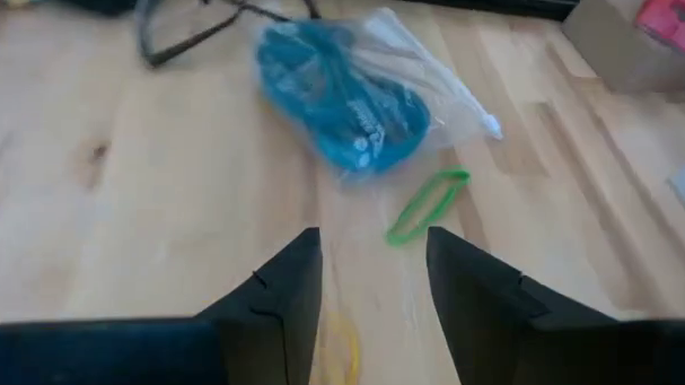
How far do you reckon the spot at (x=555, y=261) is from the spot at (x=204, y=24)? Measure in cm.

They're about 31.1 centimetres apart.

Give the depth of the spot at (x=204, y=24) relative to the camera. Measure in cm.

Approximately 29.1 centimetres.

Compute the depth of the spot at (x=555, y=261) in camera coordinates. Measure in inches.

Around 9.4 inches.

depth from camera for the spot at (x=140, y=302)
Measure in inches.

Approximately 7.1 inches.

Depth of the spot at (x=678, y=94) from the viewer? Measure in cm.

About 37.8 centimetres.

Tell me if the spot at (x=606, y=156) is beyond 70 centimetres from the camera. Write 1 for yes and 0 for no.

0

